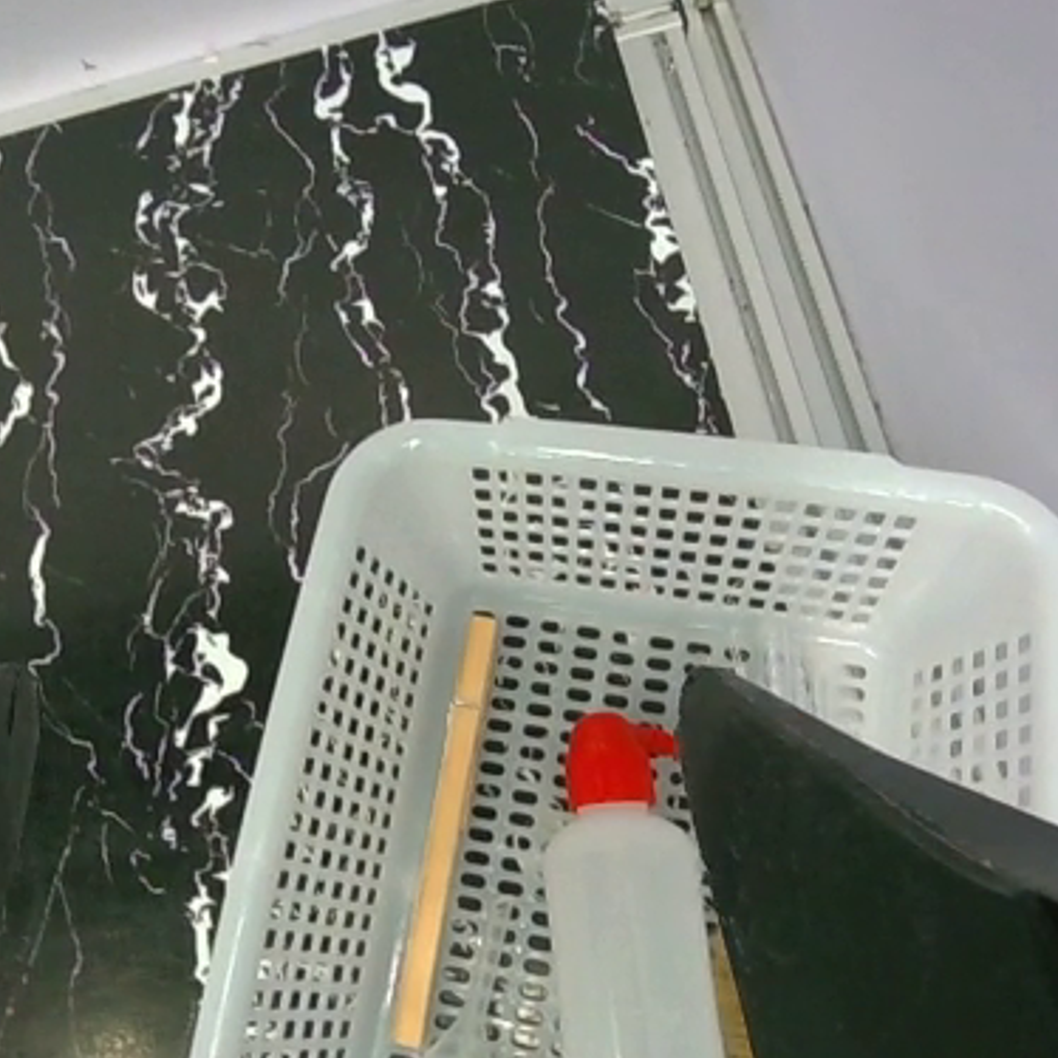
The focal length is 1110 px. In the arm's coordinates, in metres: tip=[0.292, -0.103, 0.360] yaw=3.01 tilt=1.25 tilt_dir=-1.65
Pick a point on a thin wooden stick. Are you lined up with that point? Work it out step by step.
Thin wooden stick: at (448, 830)
Where the gripper would land, going straight down: (517, 887)
Gap right in the picture ≈ -0.026 m
Gap up in the picture ≈ 0.022 m
Picture right, in the arm's axes = (cos(yaw), sin(yaw)) = (cos(3.01), sin(3.01)) = (-0.991, 0.131)
Picture up, in the arm's axes = (-sin(yaw), cos(yaw)) = (-0.131, -0.991)
Move = gap right × picture right + gap up × picture up = -0.026 × (-0.991, 0.131) + 0.022 × (-0.131, -0.991) = (0.023, -0.025) m
Goal = tip + move = (0.292, -0.103) + (0.023, -0.025) = (0.315, -0.128) m
Distance to move = √(0.023² + (-0.025)²) = 0.034 m
Lined up (within 0.02 m)? 0.034 ≥ 0.02, so no
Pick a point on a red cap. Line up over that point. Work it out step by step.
Red cap: at (606, 762)
Where the gripper would land, going straight down: (517, 887)
Gap right in the picture ≈ 0.039 m
Gap up in the picture ≈ 0.041 m
Picture right, in the arm's axes = (cos(yaw), sin(yaw)) = (cos(3.01), sin(3.01)) = (-0.991, 0.131)
Picture up, in the arm's axes = (-sin(yaw), cos(yaw)) = (-0.131, -0.991)
Move = gap right × picture right + gap up × picture up = 0.039 × (-0.991, 0.131) + 0.041 × (-0.131, -0.991) = (-0.044, -0.036) m
Goal = tip + move = (0.292, -0.103) + (-0.044, -0.036) = (0.248, -0.139) m
Distance to move = √((-0.044)² + (-0.036)²) = 0.057 m
Lined up before moving (within 0.02 m)? 0.057 ≥ 0.02, so no
